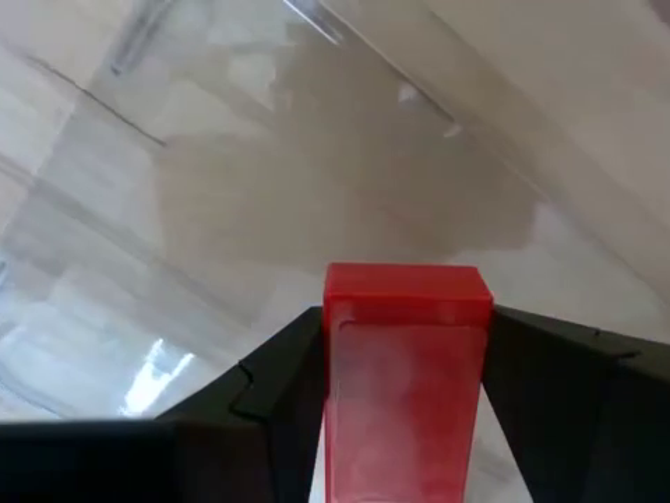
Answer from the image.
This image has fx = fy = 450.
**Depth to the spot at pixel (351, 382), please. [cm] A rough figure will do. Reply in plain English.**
The estimated depth of the spot at pixel (351, 382) from the camera is 10 centimeters.

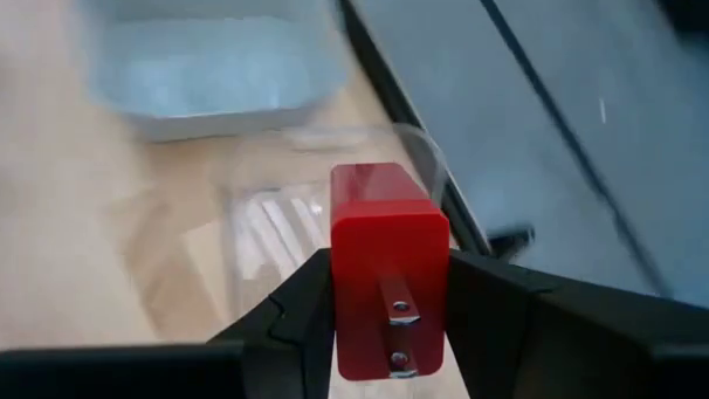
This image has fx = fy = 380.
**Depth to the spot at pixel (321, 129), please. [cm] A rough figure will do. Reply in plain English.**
The estimated depth of the spot at pixel (321, 129) from the camera is 39 centimeters.

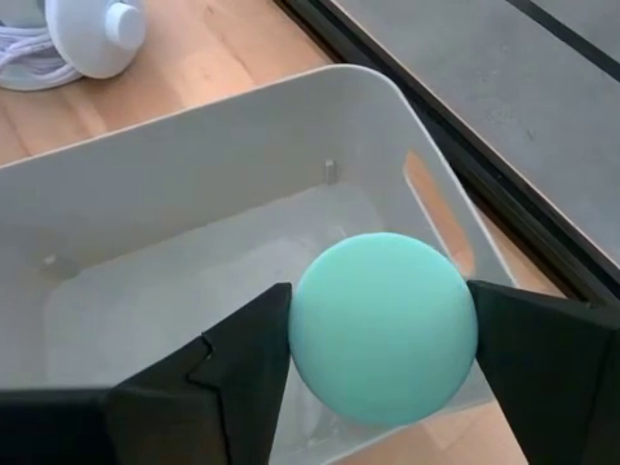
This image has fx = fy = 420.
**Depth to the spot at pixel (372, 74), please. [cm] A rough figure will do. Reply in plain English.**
The estimated depth of the spot at pixel (372, 74) from the camera is 17 centimeters.

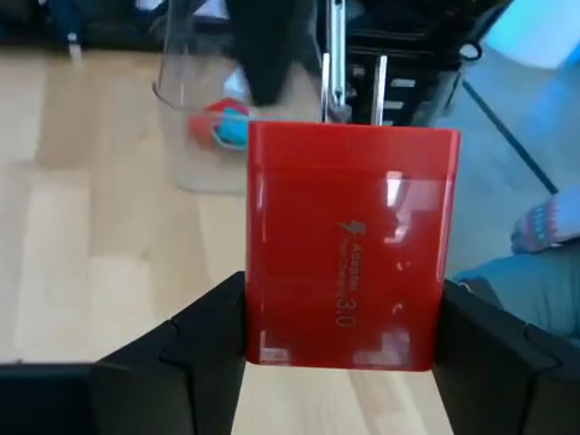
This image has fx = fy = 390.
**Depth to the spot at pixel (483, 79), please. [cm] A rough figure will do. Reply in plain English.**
The estimated depth of the spot at pixel (483, 79) from the camera is 247 centimeters.

